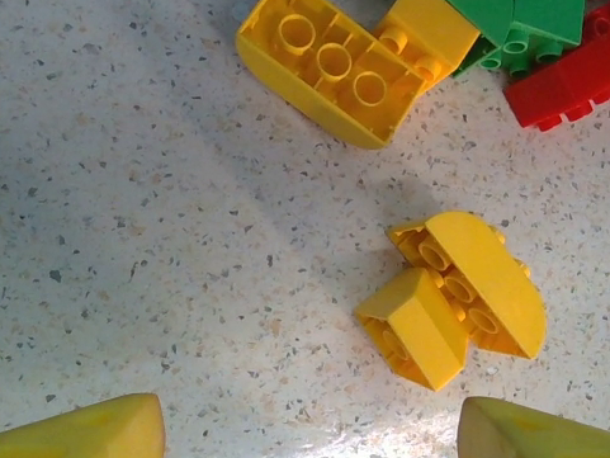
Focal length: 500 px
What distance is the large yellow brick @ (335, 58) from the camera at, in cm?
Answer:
Around 17.7 centimetres.
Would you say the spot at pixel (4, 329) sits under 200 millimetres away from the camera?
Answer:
Yes.
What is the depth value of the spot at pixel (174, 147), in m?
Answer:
Around 0.177 metres.
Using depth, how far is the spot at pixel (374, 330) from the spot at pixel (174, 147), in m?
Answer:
Around 0.101 metres.
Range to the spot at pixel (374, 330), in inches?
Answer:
Around 7.4 inches.
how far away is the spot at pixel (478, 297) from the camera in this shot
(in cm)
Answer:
Around 17.7 centimetres.
